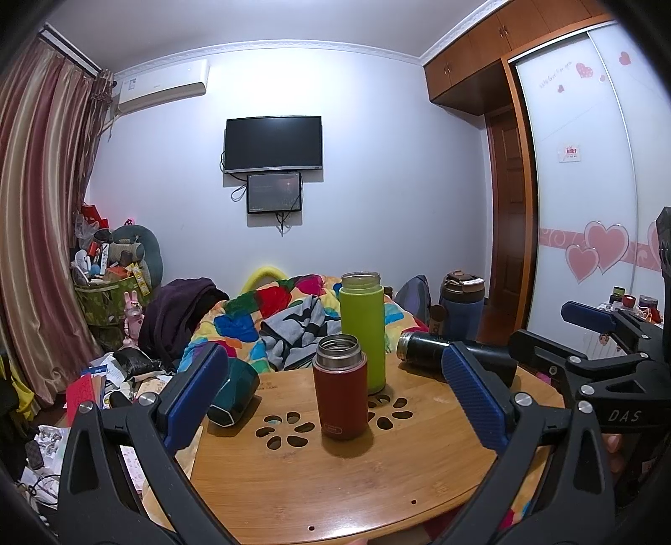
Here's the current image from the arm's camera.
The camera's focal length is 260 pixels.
How far is point (296, 121) from point (309, 65) in metres? Round it.
0.6 metres.
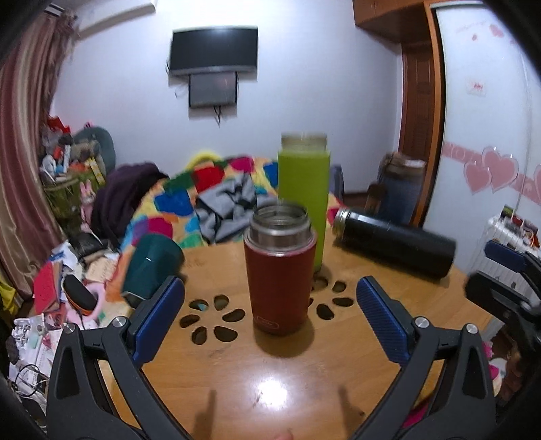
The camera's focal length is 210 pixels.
How far is point (243, 224) from point (447, 191) in metres? Round it.
1.4 metres.
